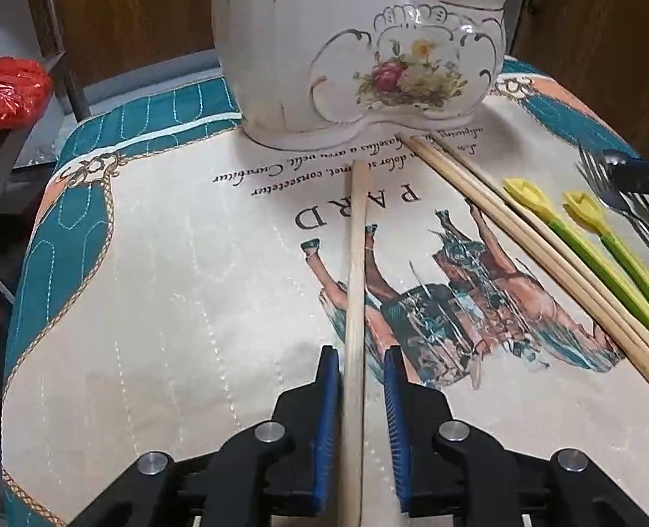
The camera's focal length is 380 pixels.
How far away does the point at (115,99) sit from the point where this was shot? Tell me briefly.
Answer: Close to 51.7 inches.
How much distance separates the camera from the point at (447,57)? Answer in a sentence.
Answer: The point at (447,57) sits about 6.8 inches away.
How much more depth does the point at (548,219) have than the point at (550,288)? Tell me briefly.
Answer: by 0.9 inches
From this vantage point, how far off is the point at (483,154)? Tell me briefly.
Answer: 8.2 inches, roughly.
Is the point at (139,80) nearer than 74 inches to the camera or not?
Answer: yes
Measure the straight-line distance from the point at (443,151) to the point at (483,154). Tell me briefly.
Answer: About 1.0 inches.
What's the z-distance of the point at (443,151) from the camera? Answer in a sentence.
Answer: The point at (443,151) sits about 8.2 inches away.
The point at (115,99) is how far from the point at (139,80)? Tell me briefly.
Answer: ~4.9 inches
